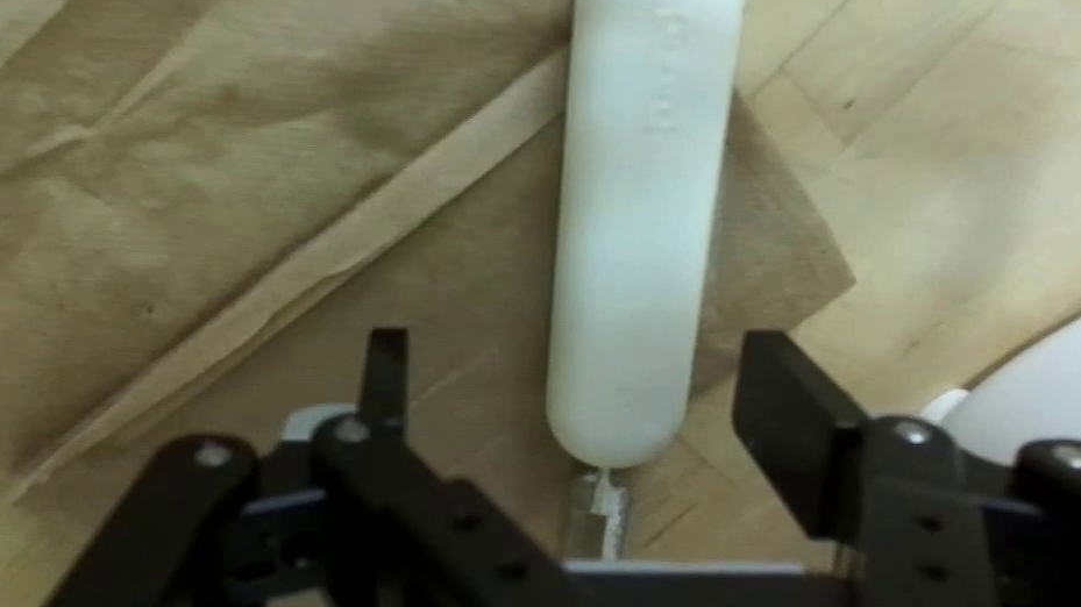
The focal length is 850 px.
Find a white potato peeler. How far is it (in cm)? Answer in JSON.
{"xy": [648, 177], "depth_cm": 15.6}
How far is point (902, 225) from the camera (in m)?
0.182
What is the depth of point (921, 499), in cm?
9.8
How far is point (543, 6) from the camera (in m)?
0.157
